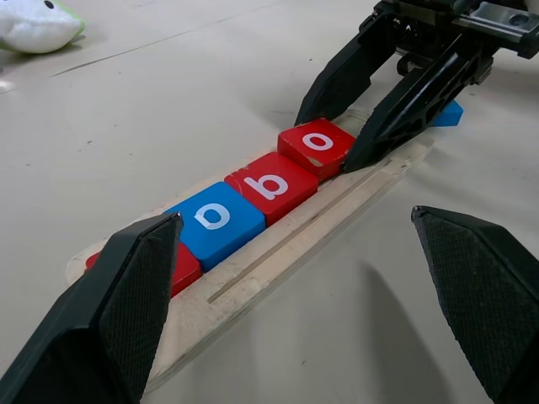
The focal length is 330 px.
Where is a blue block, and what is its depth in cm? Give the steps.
Pixel: (221, 222)
Edge pixels: (184, 243), (244, 199)
Size in pixels = √((244 − 184)² + (243 − 199)²) = 74 px
Real size ≈ 3.1 cm
Depth = focal length × real size ÷ size in pixels = 330 × 3.1 ÷ 74 = 13.8 cm
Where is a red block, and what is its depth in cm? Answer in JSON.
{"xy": [272, 183], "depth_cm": 14.6}
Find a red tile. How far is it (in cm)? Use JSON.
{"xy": [188, 271], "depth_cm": 11.6}
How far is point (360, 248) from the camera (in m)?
0.13
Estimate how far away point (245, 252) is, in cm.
12.5
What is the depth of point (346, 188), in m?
0.15
